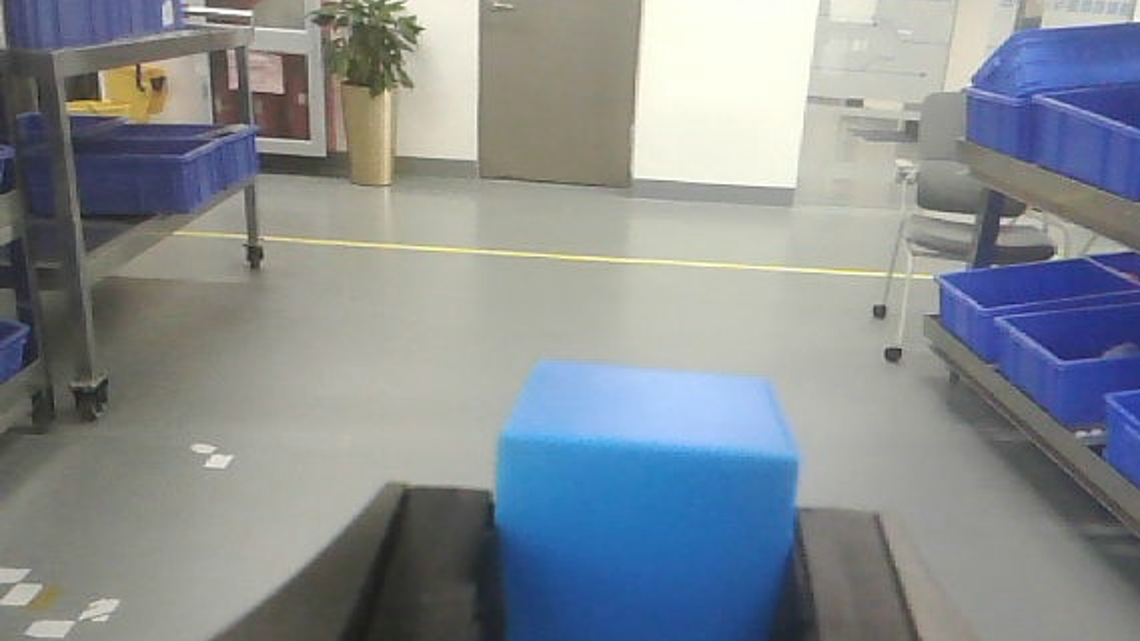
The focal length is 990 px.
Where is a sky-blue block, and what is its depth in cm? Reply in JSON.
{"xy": [648, 481], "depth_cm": 10.2}
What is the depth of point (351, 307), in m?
3.399
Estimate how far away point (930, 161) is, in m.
3.343
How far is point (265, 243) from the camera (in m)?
4.084
